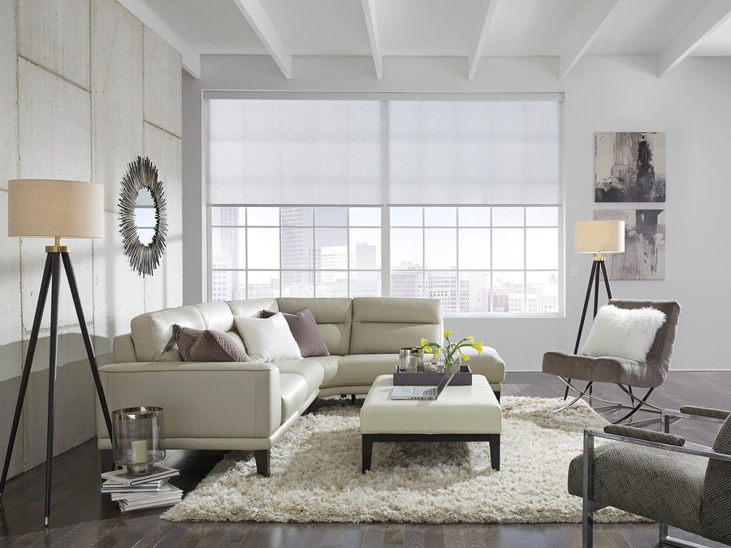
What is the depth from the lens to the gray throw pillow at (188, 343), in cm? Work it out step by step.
Edge pixels: (186, 327), (186, 360)
True span across the view ≈ 19.4 cm
Apparent span = 360 − 327 = 33 px
Focal length ≈ 640 px
Distance = focal length × true span / apparent span = 640 × 19.4 / 33 = 376.2 cm
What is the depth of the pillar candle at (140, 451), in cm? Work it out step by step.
Edge pixels: (139, 439), (139, 463)
True span across the view ≈ 11.5 cm
Apparent span = 463 − 439 = 24 px
Distance = focal length × true span / apparent span = 640 × 11.5 / 24 = 306.7 cm
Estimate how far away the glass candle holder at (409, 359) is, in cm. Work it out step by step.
Edge pixels: (398, 359), (423, 359)
True span across the view ≈ 16.9 cm
Apparent span = 423 − 398 = 25 px
Distance = focal length × true span / apparent span = 640 × 16.9 / 25 = 432.6 cm
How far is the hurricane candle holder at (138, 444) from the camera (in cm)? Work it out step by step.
Edge pixels: (138, 407), (138, 474)
True span across the view ≈ 32.6 cm
Apparent span = 474 − 407 = 67 px
Distance = focal length × true span / apparent span = 640 × 32.6 / 67 = 311.4 cm
